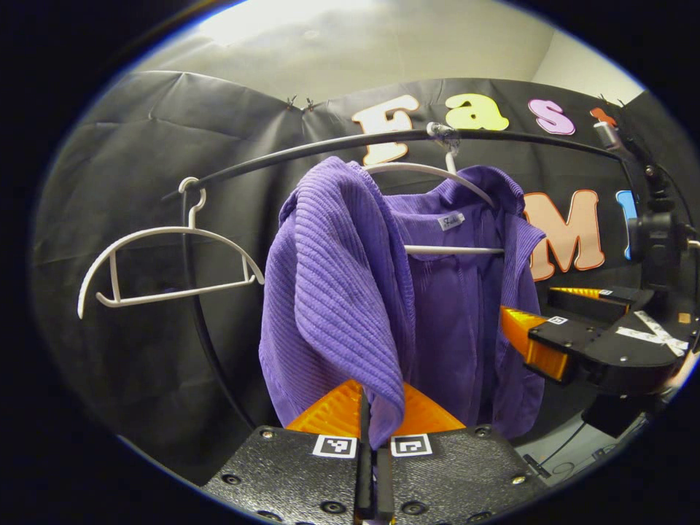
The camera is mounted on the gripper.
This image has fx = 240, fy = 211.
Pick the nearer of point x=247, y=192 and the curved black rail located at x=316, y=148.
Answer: the curved black rail located at x=316, y=148
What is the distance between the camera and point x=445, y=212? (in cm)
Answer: 28.1cm
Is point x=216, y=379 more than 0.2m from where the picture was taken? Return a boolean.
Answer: true
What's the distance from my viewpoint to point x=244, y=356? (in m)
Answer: 0.488m
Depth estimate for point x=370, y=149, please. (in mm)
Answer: 760mm
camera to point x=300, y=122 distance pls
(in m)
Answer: 0.907m
